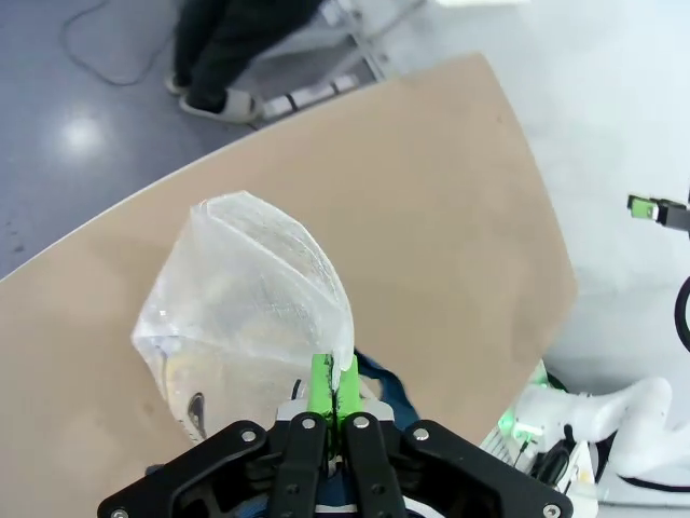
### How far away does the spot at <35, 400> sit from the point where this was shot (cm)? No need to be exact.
29cm.

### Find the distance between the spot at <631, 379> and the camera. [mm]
I'd estimate 1359mm.

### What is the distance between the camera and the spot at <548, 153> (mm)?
That's 1233mm.

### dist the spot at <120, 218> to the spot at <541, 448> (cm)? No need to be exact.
102cm

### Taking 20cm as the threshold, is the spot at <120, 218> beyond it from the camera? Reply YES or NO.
YES

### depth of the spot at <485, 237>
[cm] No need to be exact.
About 63cm from the camera.

